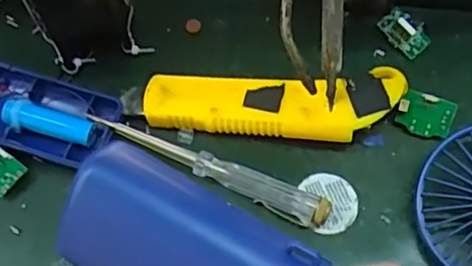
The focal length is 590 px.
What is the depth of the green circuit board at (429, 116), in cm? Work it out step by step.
Edge pixels: (397, 106), (452, 124)
True size across the line of sight ~ 3.2 cm
Size in pixels = sqrt((452 - 397)**2 + (124 - 106)**2) = 58 px
Depth = focal length * true size / size in pixels = 590 * 3.2 / 58 = 32.6 cm
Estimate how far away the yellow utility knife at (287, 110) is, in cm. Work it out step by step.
Edge pixels: (142, 104), (405, 94)
True size across the line of sight ~ 14.6 cm
Size in pixels = sqrt((405 - 142)**2 + (104 - 94)**2) = 263 px
Depth = focal length * true size / size in pixels = 590 * 14.6 / 263 = 32.8 cm
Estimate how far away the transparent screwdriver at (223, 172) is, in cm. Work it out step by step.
Edge pixels: (87, 118), (329, 216)
True size across the line of sight ~ 14.0 cm
Size in pixels = sqrt((329 - 87)**2 + (216 - 118)**2) = 261 px
Depth = focal length * true size / size in pixels = 590 * 14.0 / 261 = 31.6 cm
